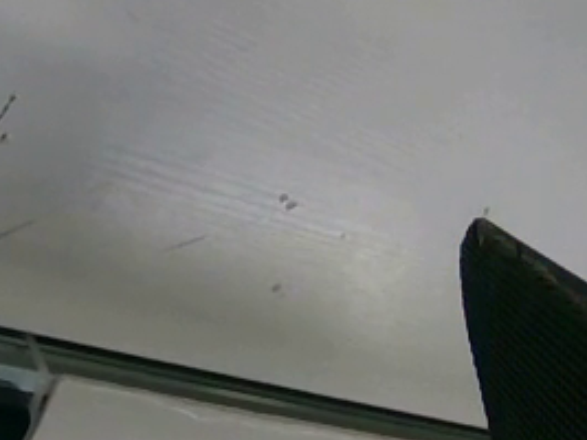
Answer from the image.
Depth reading at the surface at (93, 247), in mm? Answer in JSON.
Answer:
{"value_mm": 325}
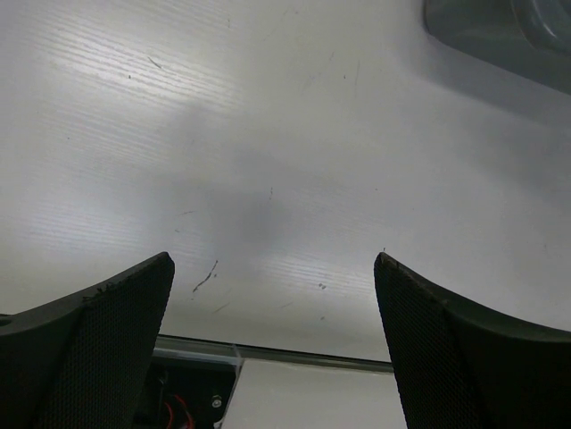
Depth reading at the surface at (417, 396), in mm? Answer in JSON.
Answer:
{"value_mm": 99}
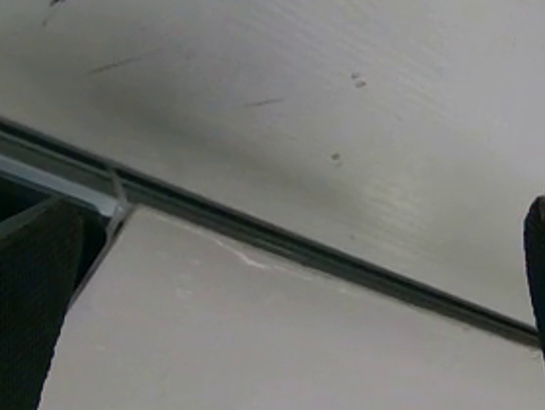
Depth reading at the surface at (69, 328), in mm? Answer in JSON.
Answer:
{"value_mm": 375}
